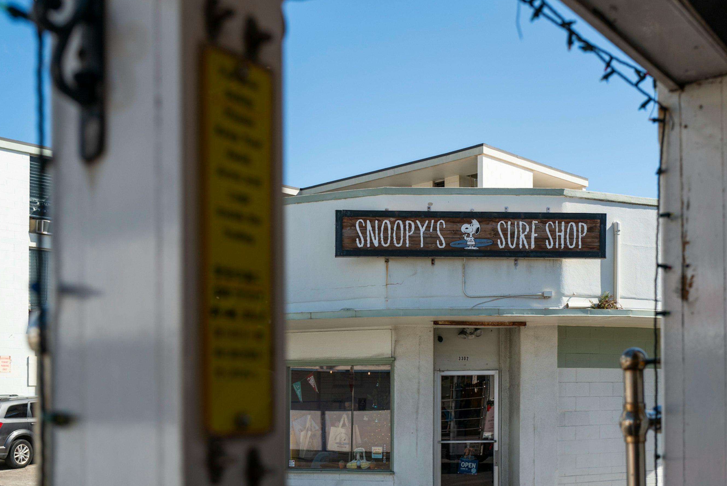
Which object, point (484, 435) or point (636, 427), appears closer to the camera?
point (636, 427)

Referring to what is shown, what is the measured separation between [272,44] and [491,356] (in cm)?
1124

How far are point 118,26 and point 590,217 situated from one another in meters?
10.9

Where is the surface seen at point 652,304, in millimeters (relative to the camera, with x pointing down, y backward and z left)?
(961, -11411, -4498)

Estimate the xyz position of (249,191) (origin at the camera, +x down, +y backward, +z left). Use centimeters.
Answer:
(-7, -106, 16)

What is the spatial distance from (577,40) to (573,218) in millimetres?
9109

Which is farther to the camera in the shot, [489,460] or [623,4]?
[489,460]

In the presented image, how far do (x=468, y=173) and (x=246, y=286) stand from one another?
15516 mm

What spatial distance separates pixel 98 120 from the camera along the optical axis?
107 cm

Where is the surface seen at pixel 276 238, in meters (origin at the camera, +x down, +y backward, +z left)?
(-0.01, -1.10, 0.12)

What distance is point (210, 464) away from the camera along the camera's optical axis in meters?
0.98

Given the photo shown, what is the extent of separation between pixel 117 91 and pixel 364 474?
1124 centimetres

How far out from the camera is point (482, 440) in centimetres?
1183

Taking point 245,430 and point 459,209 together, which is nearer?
point 245,430

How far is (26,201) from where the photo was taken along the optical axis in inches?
785

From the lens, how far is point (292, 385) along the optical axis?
12.6 meters

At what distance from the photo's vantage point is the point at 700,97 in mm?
2696

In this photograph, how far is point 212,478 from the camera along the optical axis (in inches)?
38.7

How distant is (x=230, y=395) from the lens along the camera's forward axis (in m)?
1.01

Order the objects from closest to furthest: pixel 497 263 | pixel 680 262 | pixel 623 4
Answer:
1. pixel 623 4
2. pixel 680 262
3. pixel 497 263

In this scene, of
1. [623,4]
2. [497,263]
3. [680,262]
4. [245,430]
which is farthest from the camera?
[497,263]

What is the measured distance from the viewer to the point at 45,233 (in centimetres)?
2052

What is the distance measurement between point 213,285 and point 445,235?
10.3 meters
